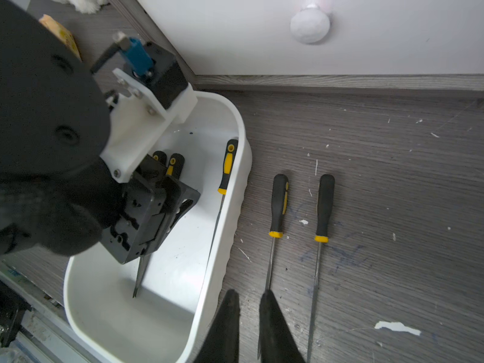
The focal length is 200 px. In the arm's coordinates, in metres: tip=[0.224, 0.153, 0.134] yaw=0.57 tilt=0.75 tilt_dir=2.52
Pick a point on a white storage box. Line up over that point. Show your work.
White storage box: at (147, 328)
Where the gripper would land: (292, 264)
Gap right in the picture ≈ -0.151 m
Gap up in the picture ≈ -0.065 m
Picture right, in the arm's axes = (cos(yaw), sin(yaw)) = (cos(0.57), sin(0.57)) = (0.842, 0.540)
Picture up, in the arm's axes = (-sin(yaw), cos(yaw)) = (-0.540, 0.842)
Move = gap right * picture right + gap up * picture up = -0.151 * (0.842, 0.540) + (-0.065) * (-0.540, 0.842) = (-0.092, -0.136) m
Goal = tip + move = (0.224, 0.153) + (-0.092, -0.136) = (0.132, 0.017) m
Distance to move = sqrt((-0.092)^2 + (-0.136)^2) = 0.164 m
Lined up before the move (within 0.02 m)? 0.164 >= 0.02, so no
